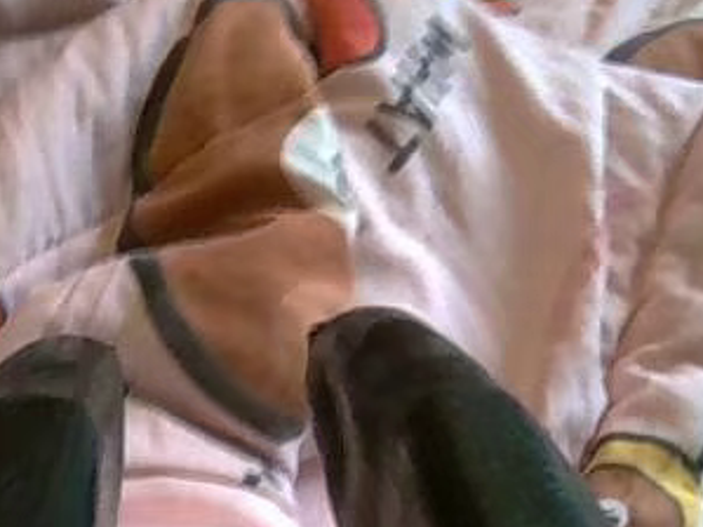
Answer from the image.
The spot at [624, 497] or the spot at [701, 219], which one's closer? spot at [624, 497]
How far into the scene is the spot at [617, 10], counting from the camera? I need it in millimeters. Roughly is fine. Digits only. 600
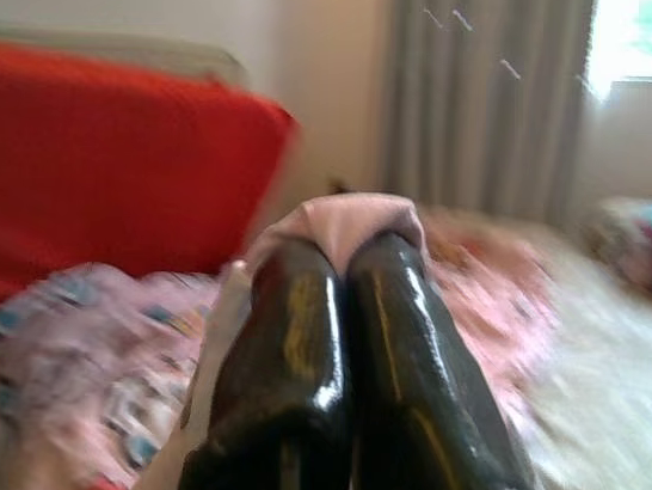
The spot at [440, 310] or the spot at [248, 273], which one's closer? spot at [440, 310]
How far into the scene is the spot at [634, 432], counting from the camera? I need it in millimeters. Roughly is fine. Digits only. 775
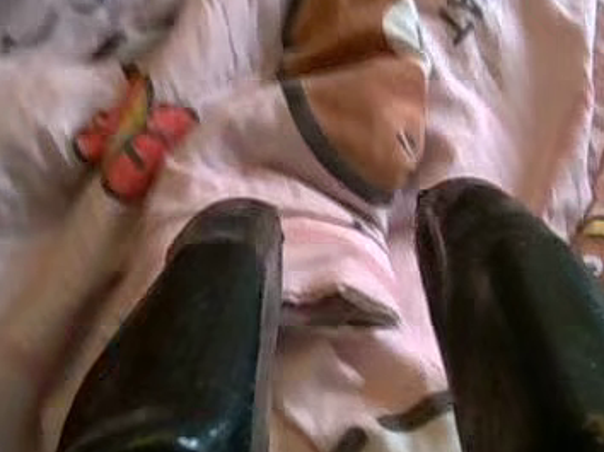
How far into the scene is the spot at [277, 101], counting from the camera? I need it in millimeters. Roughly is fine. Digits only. 339
